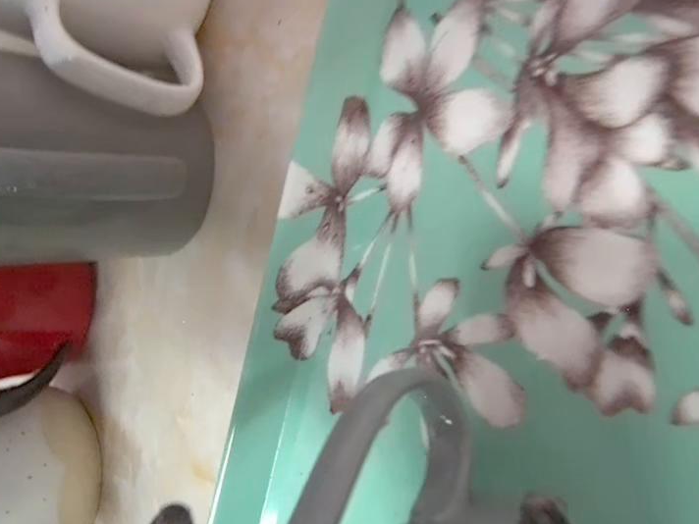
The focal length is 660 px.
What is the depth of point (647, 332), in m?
0.16
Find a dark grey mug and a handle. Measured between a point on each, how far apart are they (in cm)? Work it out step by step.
Dark grey mug: pixel (9, 170), depth ≈ 20.5 cm
Handle: pixel (434, 391), depth ≈ 17.9 cm
Gap across the image ≈ 14.0 cm
Depth gap = 20.5 − 17.9 = 2.6 cm
Total distance = √(gap across the image² + depth gap²) = √(14.0² + 2.6²) = 14.2 cm
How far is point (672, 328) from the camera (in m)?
0.15
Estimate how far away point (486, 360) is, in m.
0.19
